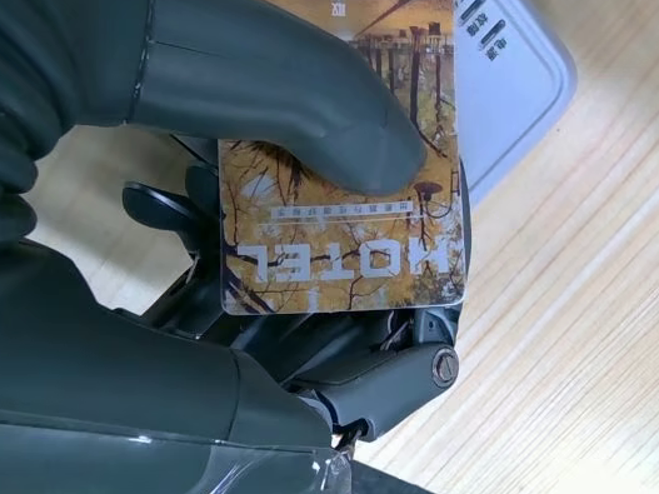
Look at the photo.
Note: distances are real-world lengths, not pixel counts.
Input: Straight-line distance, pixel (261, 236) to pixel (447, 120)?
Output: Best guess: 2.0 inches.
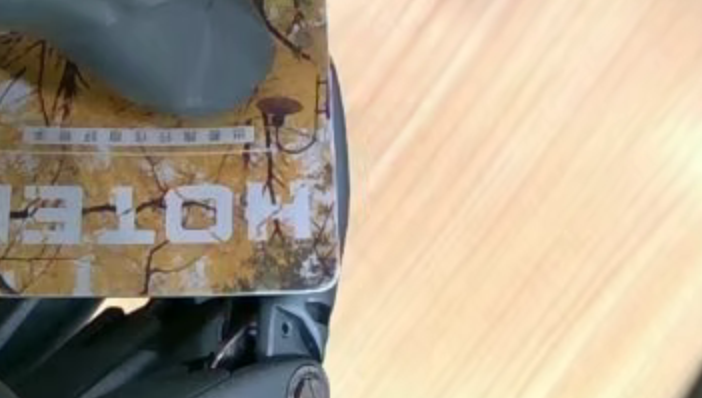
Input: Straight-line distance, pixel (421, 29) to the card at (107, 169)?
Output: Best guess: 6.6 inches.
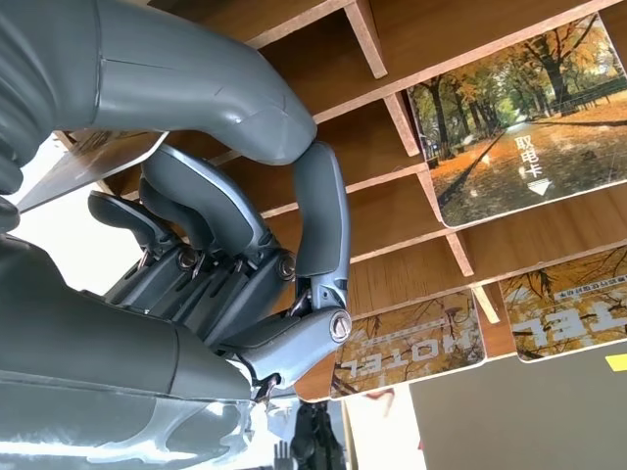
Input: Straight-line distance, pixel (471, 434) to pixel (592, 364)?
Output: Best guess: 4.0 inches.
